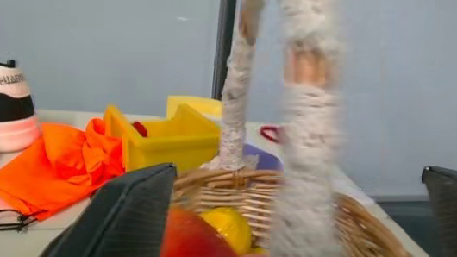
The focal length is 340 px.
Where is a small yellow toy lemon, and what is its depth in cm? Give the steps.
Pixel: (232, 226)
Opposite edges: (214, 209), (250, 245)
Size in the image = √((250 - 214)² + (245 - 209)²) = 51 px
True size ≈ 4.0 cm
Depth = focal length · true size / size in the image = 340 · 4.0 / 51 = 26.7 cm
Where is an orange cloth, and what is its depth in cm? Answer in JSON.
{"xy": [69, 162], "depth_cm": 41.6}
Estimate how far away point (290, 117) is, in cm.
11.1
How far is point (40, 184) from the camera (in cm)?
39.3
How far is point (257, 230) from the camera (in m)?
0.289
